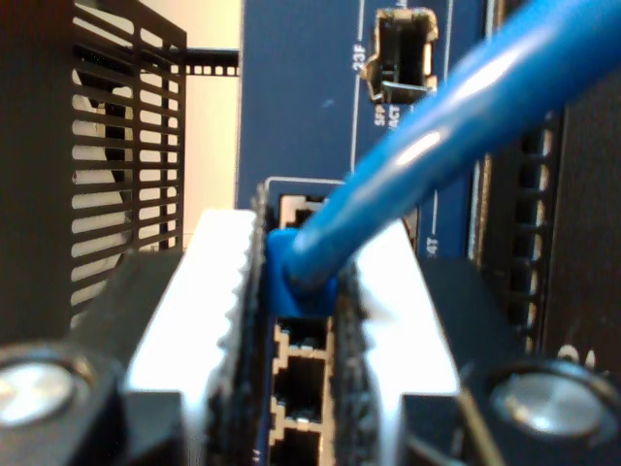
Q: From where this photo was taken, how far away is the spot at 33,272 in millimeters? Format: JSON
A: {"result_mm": 366}
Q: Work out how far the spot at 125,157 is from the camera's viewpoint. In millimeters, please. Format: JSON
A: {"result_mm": 489}
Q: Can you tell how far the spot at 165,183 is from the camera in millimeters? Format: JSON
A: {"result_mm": 598}
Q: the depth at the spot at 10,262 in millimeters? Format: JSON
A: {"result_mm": 343}
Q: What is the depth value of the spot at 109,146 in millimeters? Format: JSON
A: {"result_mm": 446}
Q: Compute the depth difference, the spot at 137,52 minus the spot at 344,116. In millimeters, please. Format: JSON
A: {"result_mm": 368}
